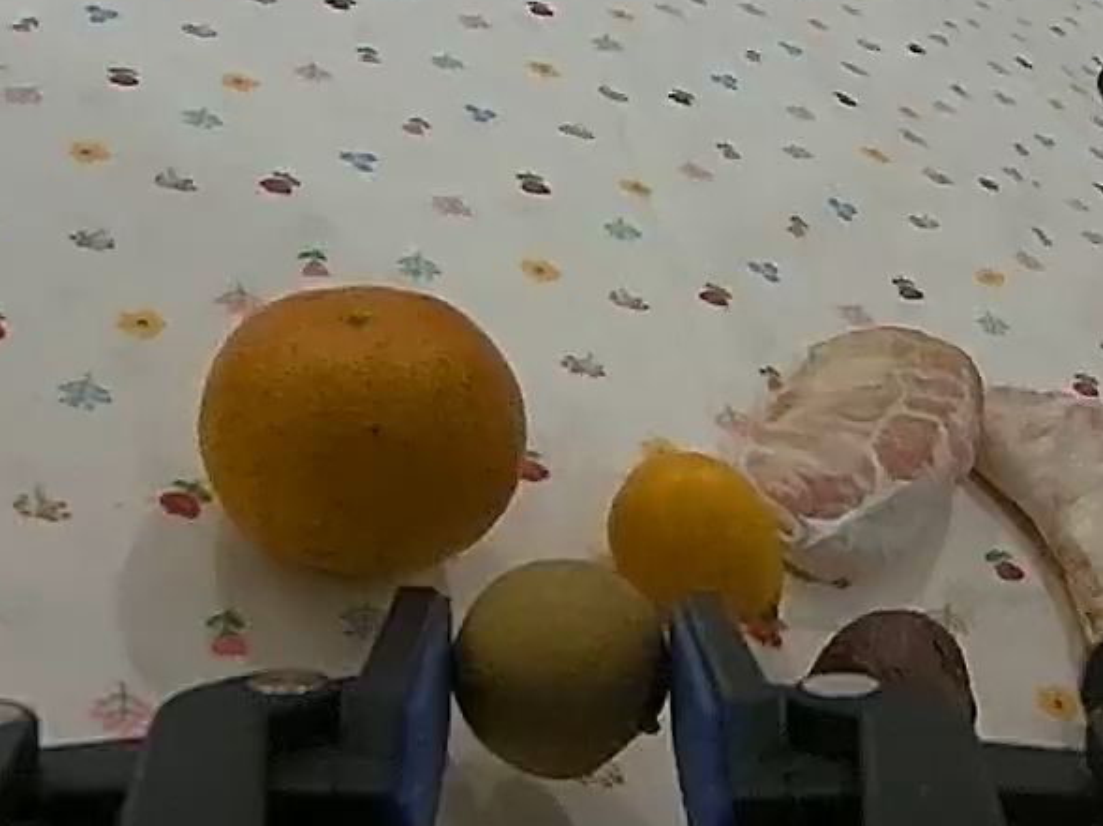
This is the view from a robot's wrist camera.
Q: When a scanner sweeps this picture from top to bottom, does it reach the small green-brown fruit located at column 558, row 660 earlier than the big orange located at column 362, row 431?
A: no
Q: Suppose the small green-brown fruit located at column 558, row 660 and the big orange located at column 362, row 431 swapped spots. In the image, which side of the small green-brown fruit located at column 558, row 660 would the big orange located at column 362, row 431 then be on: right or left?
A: right
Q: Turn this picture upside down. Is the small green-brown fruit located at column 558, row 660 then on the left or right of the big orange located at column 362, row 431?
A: left
